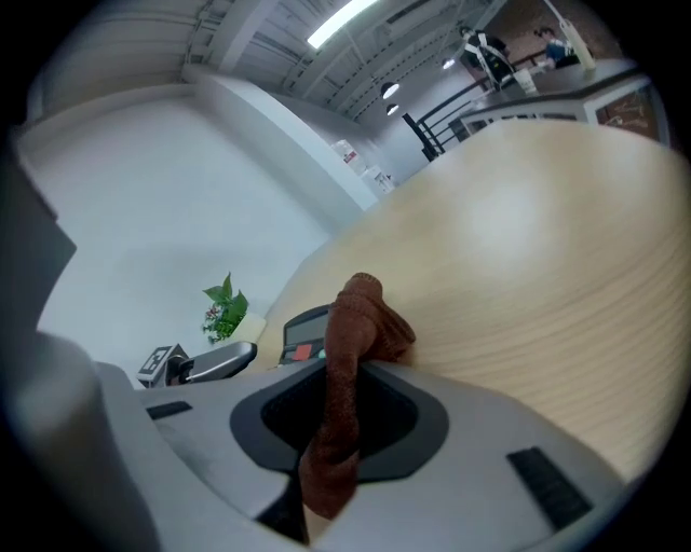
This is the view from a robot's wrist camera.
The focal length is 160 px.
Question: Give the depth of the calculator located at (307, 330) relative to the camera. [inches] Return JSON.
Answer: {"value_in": 7.3}

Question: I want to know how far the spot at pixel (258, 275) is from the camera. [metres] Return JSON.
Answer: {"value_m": 0.702}

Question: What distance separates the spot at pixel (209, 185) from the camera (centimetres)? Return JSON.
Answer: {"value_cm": 65.1}

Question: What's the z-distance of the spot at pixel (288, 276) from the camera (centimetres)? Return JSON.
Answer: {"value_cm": 81.5}

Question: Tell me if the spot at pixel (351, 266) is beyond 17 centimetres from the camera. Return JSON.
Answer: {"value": true}

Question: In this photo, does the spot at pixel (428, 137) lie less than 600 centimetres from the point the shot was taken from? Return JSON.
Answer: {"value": true}

